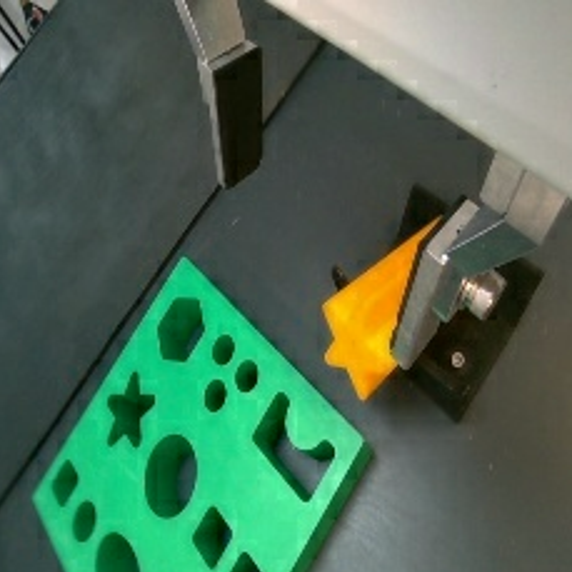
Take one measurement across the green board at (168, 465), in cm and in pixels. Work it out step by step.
Physical span ≈ 24.1 cm
Opposite edges: (86, 414), (313, 555)
Span in the image = √((313 − 86)² + (555 − 414)²) = 267 px
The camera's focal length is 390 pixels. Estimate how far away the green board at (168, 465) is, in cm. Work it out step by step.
Distance from the camera = focal length × physical span ÷ span in the image = 390 × 24.1 ÷ 267 = 35.2 cm
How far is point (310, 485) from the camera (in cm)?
33.8
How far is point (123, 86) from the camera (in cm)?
42.3
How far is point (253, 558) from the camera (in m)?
0.29
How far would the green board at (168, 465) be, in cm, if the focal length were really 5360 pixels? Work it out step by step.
Distance from the camera = focal length × physical span ÷ span in the image = 5360 × 24.1 ÷ 267 = 483.8 cm
